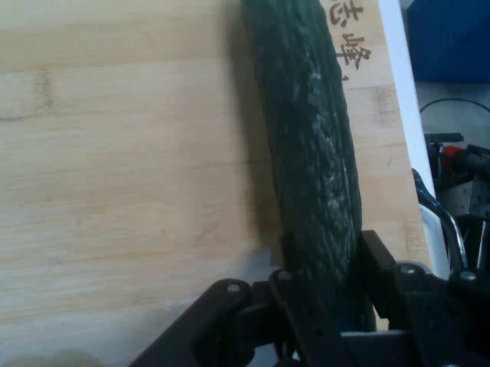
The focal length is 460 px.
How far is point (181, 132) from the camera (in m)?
0.234
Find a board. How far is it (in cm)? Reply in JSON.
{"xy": [138, 200], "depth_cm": 22.4}
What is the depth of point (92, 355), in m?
0.208
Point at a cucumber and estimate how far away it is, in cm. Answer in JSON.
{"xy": [298, 76], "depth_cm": 20.2}
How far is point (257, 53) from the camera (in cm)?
21.6
